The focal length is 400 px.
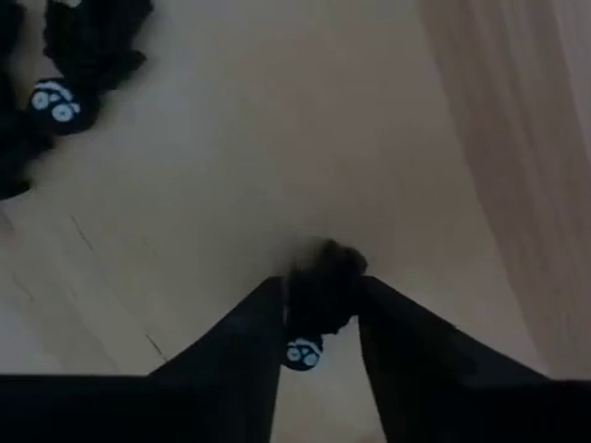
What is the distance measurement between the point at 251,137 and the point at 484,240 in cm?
6.5

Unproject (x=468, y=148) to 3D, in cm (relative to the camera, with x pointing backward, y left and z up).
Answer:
(-9.7, -4.1, 1.7)

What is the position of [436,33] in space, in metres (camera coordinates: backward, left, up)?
(-0.088, -0.031, 0.041)

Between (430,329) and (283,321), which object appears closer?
(430,329)

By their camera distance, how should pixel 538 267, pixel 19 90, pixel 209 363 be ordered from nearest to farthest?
pixel 209 363 < pixel 19 90 < pixel 538 267

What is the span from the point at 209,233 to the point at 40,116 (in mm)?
45

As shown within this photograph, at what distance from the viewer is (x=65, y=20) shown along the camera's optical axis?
79 millimetres

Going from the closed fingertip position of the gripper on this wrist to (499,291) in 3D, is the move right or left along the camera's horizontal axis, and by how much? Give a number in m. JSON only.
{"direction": "right", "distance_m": 0.048}

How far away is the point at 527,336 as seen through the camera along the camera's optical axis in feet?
0.373

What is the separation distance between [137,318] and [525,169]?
0.349 ft

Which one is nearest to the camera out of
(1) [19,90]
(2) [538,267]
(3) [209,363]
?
(3) [209,363]

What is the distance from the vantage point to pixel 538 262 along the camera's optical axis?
4.21 inches

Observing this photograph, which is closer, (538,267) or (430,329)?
(430,329)

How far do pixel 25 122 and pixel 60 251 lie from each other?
33 mm

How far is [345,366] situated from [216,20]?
0.310ft

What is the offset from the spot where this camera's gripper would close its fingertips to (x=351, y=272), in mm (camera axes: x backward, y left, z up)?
(7, -7, 6)

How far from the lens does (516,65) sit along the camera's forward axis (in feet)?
0.300

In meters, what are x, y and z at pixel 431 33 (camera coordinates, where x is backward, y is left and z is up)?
(-0.088, -0.030, 0.041)

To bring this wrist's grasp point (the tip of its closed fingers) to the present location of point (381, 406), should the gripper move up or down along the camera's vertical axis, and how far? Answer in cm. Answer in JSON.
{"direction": "down", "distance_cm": 2.1}

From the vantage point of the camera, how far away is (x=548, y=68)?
0.302ft

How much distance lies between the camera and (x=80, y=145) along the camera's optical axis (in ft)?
0.300

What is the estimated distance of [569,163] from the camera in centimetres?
9.9

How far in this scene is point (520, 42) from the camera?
90mm

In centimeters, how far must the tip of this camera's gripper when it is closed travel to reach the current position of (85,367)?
7.0

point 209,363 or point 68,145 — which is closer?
point 209,363

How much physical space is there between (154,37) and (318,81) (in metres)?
0.037

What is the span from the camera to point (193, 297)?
10.5 centimetres
